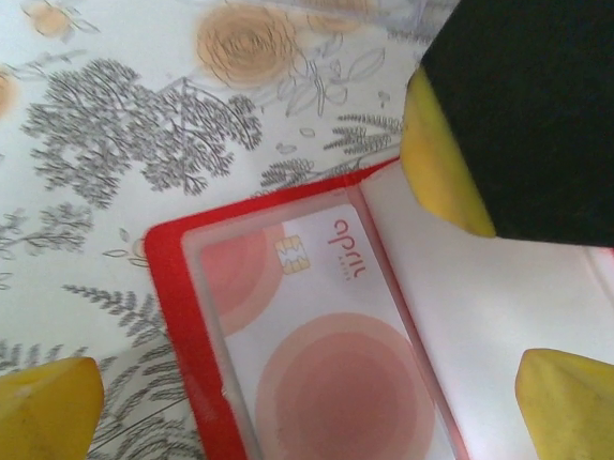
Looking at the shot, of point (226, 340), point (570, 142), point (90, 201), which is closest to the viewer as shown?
point (570, 142)

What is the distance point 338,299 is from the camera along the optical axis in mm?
132

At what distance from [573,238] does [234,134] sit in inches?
4.69

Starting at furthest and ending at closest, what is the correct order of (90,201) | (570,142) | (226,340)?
(90,201), (226,340), (570,142)

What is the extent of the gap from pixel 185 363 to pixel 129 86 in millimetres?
105

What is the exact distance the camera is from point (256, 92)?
0.160 metres

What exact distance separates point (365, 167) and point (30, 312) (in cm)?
12.3

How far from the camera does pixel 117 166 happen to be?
0.148 metres

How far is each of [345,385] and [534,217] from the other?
7.9 centimetres

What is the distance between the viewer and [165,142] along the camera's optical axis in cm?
15.2

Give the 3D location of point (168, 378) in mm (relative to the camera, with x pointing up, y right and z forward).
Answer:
(-47, -44, 132)

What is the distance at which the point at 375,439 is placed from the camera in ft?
0.402

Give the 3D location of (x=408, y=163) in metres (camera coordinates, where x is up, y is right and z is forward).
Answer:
(0.015, 0.023, 0.096)

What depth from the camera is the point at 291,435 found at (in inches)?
4.70

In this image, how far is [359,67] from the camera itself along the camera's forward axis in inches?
6.55

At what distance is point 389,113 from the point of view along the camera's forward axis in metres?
0.162

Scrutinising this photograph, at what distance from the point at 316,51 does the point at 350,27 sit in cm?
1.9

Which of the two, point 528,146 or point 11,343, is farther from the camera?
point 11,343

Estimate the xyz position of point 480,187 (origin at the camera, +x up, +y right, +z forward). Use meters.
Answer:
(0.008, 0.031, 0.075)

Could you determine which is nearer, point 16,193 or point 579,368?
point 579,368

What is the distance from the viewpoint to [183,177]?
0.490 feet

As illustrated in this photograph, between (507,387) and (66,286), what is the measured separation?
0.471 feet

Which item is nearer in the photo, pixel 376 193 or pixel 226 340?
pixel 226 340
